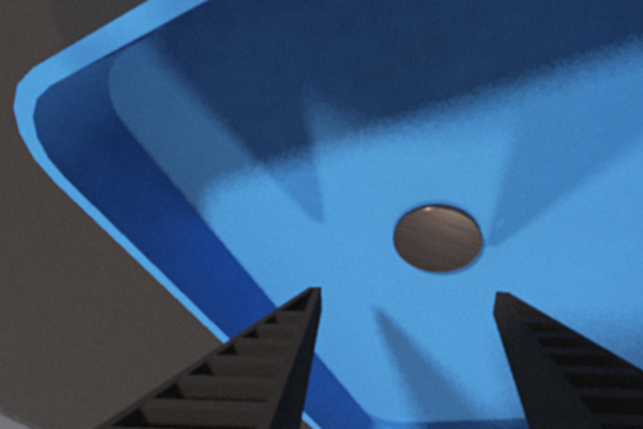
Going by the hand-eye camera, the hand must shift toward the tray at (470, 104) up.
Going by the hand-eye camera, the hand must shift toward the spot at (7, 315) down.
Going by the hand-eye camera, the hand must shift toward the coin at (437, 237) up.
Going by the hand-eye camera, the hand must shift toward the spot at (325, 396) down.
The arm's lateral step to align the jaws with the tray at (470, 104) is 1 centimetre right.
To bring the tool in line with the spot at (325, 396), nudge it left.
The gripper's remaining advance to be level with the spot at (325, 396) is 3 centimetres.
Taken left-right from the claw, the spot at (7, 315) is located 18 centimetres left.
